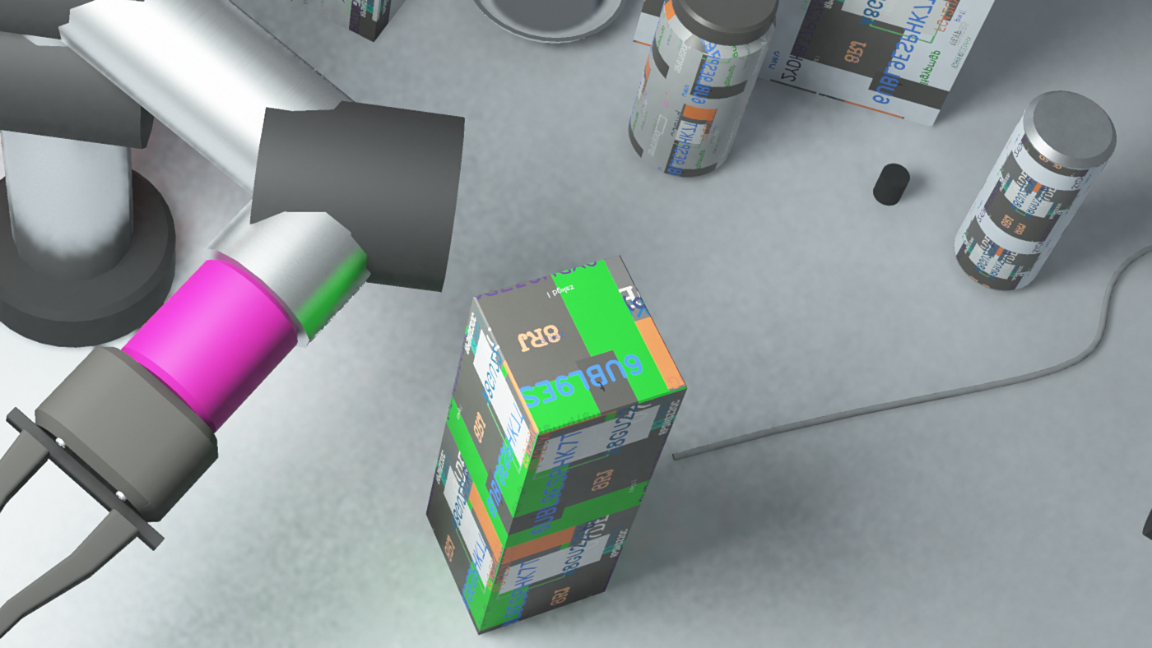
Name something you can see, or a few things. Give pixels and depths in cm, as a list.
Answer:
- can (1034, 189): 119.0 cm
- cap (891, 184): 128.1 cm

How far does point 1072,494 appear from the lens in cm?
121.2

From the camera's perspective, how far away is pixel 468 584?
43.32 inches

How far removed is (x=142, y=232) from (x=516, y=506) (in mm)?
305

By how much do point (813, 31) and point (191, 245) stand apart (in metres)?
0.390

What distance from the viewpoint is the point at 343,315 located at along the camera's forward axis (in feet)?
3.933

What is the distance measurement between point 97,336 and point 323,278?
250 mm

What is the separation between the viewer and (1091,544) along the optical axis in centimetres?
119.7

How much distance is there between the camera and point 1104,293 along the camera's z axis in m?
1.289

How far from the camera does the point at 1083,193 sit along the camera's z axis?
47.07 inches

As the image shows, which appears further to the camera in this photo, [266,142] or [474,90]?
[474,90]

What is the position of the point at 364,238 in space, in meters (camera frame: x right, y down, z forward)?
(-0.094, -0.038, 0.957)

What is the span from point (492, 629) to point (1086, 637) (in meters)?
0.325

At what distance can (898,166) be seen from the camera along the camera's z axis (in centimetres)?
128.9

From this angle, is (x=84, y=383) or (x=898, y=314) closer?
(x=84, y=383)

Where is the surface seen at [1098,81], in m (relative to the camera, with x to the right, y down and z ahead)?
(0.335, -0.155, 1.376)

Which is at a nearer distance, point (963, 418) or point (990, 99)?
point (963, 418)

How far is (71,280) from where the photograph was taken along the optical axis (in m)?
1.142
